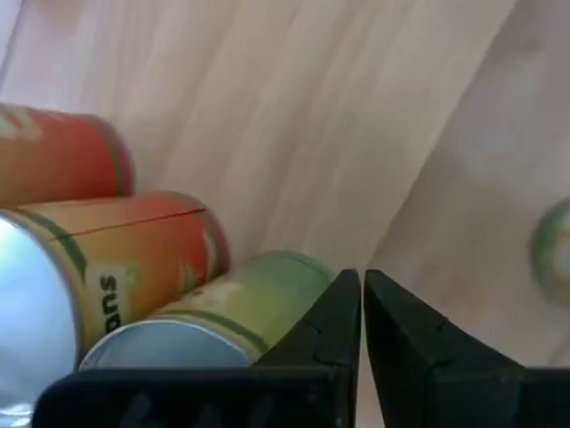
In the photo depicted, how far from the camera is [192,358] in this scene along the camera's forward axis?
108 mm

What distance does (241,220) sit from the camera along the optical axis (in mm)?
205

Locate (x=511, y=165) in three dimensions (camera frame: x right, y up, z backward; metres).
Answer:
(0.124, 0.026, -0.204)

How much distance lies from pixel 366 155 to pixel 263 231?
0.064m

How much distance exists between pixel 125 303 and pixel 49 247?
29mm

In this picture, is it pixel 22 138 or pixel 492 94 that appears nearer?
pixel 22 138

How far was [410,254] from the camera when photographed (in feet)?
0.735

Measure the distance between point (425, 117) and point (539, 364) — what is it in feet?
0.513

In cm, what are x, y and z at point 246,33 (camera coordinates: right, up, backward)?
(-1.8, 8.8, -19.6)

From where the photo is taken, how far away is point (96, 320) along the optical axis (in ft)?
0.404

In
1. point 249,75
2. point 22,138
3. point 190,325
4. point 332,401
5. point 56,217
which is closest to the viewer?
point 332,401

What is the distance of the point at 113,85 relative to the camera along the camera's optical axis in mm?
220

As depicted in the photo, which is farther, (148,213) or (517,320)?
(517,320)

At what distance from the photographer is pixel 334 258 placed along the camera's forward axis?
0.193 meters

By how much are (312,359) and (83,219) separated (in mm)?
110

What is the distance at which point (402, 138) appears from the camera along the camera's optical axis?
0.179m

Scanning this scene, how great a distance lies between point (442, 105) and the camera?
173 millimetres

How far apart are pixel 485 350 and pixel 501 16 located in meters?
0.163

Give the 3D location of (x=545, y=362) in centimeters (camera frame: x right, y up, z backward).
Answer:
(14.8, -8.5, -20.8)

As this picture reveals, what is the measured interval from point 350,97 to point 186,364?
134 mm

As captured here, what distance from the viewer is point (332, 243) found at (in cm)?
19.3

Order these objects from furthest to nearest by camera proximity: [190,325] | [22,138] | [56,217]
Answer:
1. [22,138]
2. [56,217]
3. [190,325]
